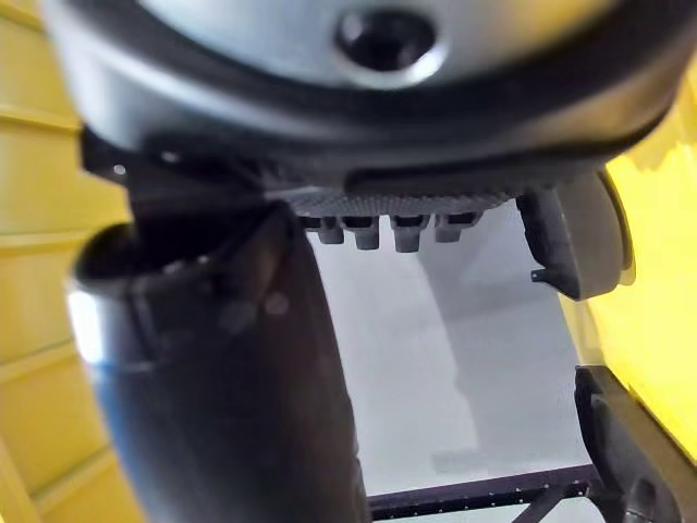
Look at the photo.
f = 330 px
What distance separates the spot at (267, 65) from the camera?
approximately 7.5 cm

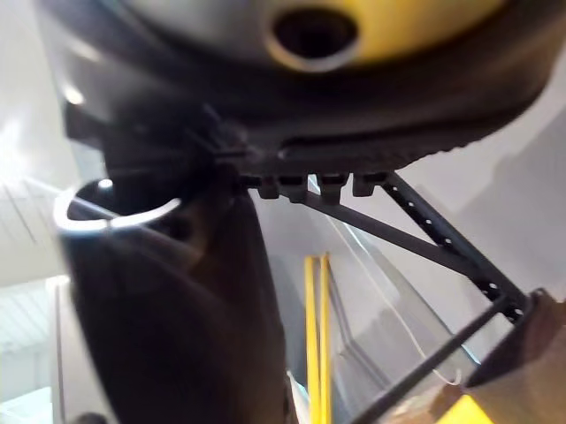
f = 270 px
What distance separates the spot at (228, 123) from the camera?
approximately 5.6 cm

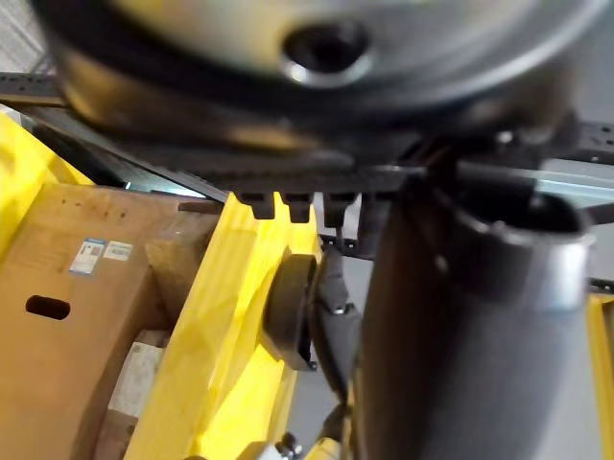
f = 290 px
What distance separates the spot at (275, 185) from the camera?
approximately 7.6 cm

